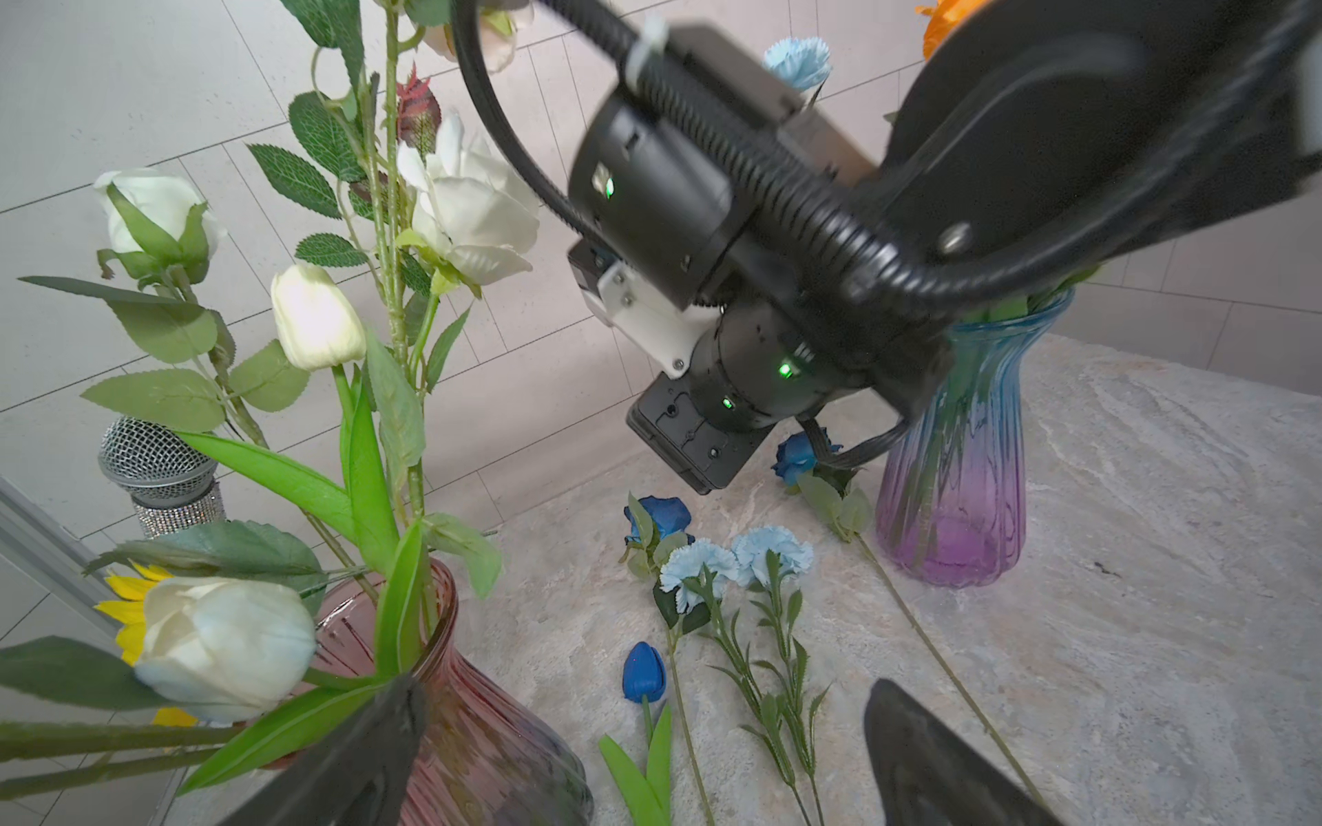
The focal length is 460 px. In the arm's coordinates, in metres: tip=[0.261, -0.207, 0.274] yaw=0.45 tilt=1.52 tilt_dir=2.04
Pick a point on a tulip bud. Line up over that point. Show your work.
Tulip bud: pixel (645, 672)
Where the gripper would land: below the image
Gap right in the image ≈ -0.069 m
Gap up in the image ≈ 0.168 m
Image right, in the arm's axes = (cos(yaw), sin(yaw)) = (cos(0.45), sin(0.45)) = (0.900, 0.435)
Image up, in the arm's axes = (-sin(yaw), cos(yaw)) = (-0.435, 0.900)
Move = gap right · image right + gap up · image up = -0.069 · (0.900, 0.435) + 0.168 · (-0.435, 0.900) = (-0.135, 0.121) m
Goal = tip + move = (0.261, -0.207) + (-0.135, 0.121) = (0.126, -0.086) m
Distance to move = √((-0.135)² + 0.121²) = 0.181 m
Lined up before the move (within 0.02 m)? 0.181 ≥ 0.02, so no
